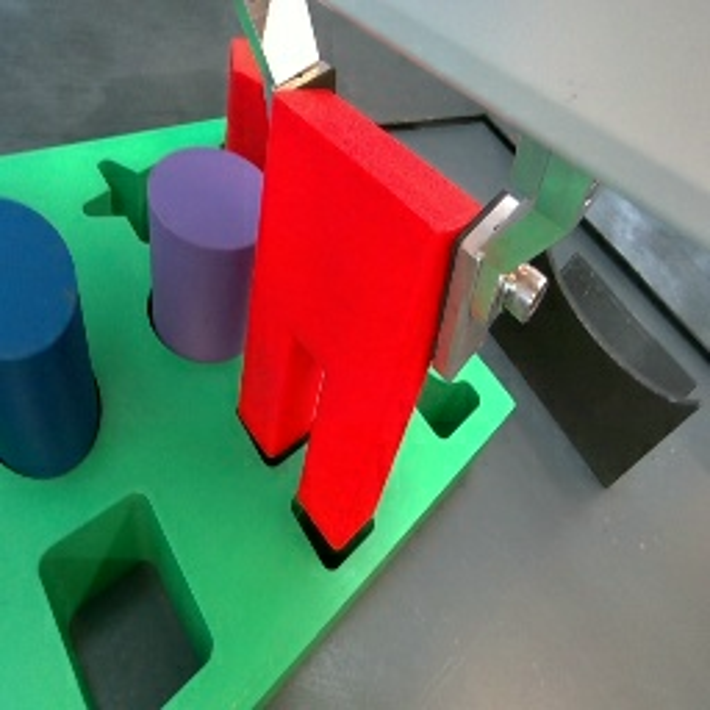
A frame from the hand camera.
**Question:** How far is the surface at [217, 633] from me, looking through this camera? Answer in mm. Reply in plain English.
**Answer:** The camera is separated from the surface at [217, 633] by 141 millimetres.

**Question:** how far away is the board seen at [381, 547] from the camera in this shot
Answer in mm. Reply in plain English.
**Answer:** The board seen at [381, 547] is at a depth of 173 millimetres.

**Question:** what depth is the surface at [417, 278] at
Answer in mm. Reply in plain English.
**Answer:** The range from the camera to the surface at [417, 278] is 104 millimetres.

